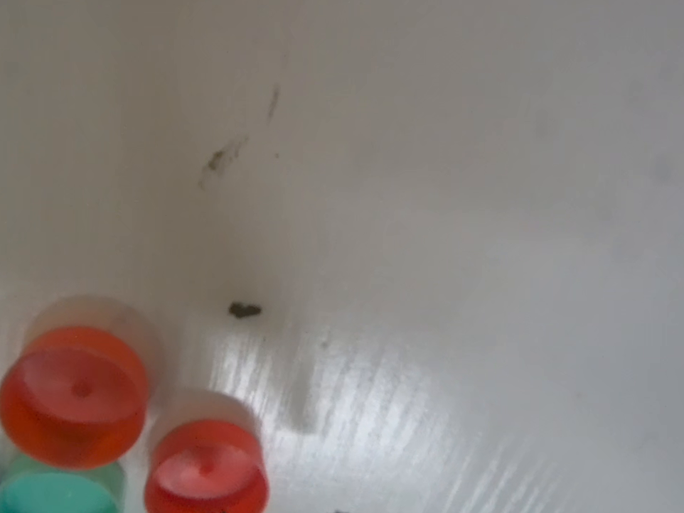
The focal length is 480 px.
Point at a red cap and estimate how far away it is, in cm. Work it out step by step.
Location: (206, 477)
Opposite edges: (147, 483), (264, 473)
Size in the image = √((264 - 147)² + (483 - 473)²) = 117 px
Physical size ≈ 2.5 cm
Distance = focal length × physical size / size in the image = 480 × 2.5 / 117 = 10.3 cm
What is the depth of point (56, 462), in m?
0.093
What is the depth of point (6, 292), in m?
0.086
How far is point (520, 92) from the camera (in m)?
0.084
